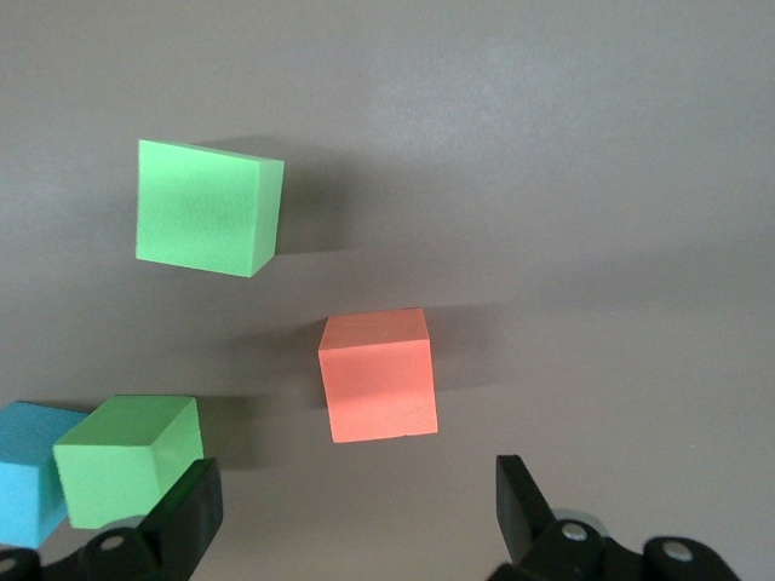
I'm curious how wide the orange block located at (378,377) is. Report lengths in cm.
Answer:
about 6.3cm
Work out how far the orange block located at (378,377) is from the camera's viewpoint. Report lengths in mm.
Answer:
about 264mm
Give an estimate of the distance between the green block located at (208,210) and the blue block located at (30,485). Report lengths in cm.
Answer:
about 21.0cm
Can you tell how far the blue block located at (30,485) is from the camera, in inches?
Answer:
about 11.1in
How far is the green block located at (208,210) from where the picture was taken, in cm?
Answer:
about 23.5cm
